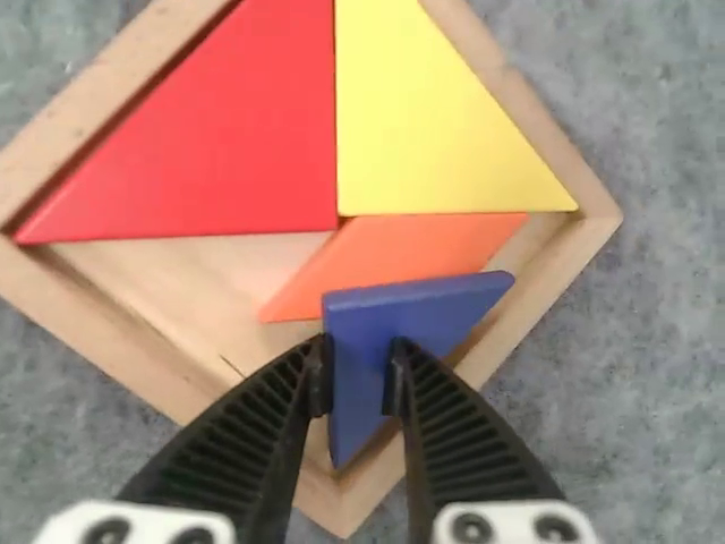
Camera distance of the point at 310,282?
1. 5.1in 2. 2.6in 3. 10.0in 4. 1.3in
1.
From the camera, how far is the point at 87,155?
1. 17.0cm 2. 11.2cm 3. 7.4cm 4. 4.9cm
2.
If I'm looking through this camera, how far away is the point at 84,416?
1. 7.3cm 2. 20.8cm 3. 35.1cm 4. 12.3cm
4.
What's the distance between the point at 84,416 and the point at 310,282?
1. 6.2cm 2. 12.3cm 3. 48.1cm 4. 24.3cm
1.
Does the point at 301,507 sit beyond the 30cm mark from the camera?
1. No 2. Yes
1.
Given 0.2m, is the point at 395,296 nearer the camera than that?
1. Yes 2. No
1.
